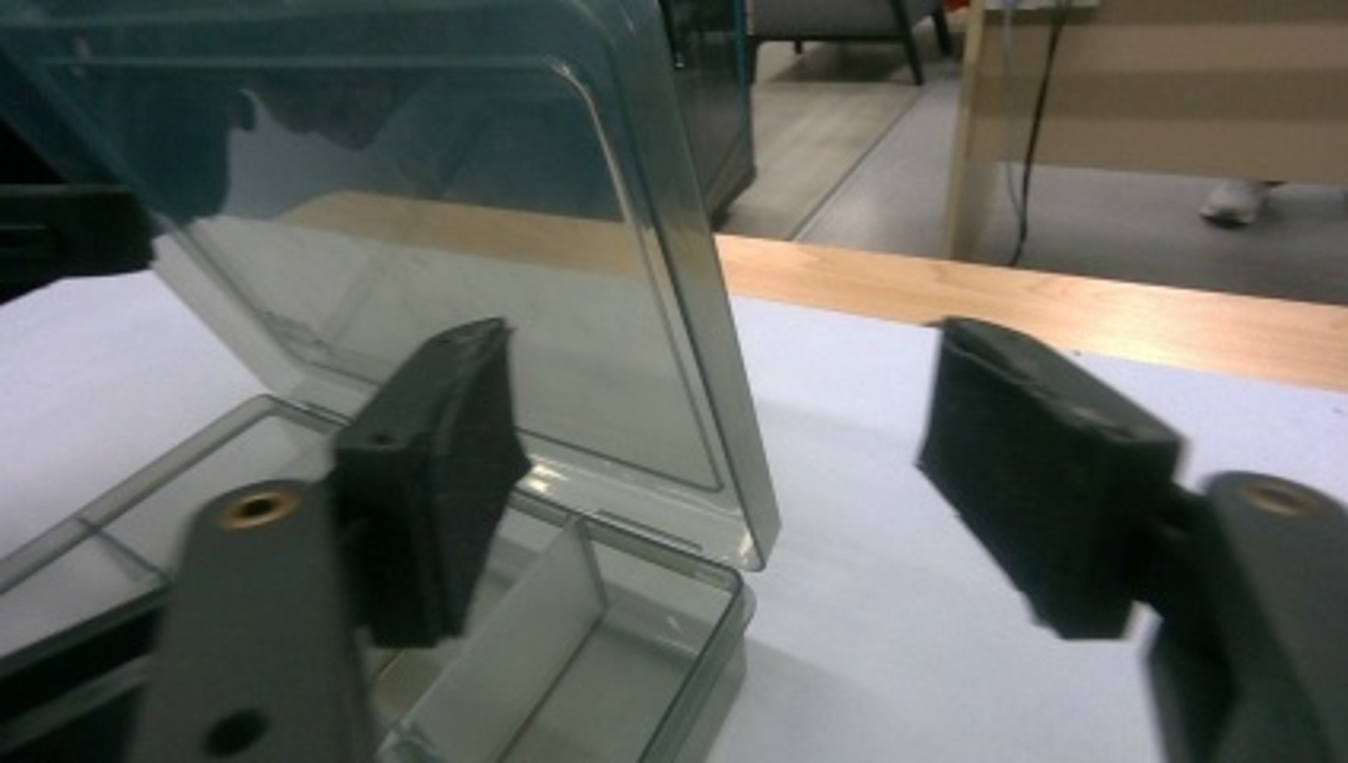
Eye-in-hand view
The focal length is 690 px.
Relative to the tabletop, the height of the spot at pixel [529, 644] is 1.0 inches.
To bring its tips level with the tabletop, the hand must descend 4.1 inches.
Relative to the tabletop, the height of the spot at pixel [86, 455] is 0.0 inches.
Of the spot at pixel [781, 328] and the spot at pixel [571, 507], the spot at pixel [571, 507] is higher.
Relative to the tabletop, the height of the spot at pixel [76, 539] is 1.5 inches.
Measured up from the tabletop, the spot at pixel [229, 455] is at 1.2 inches.
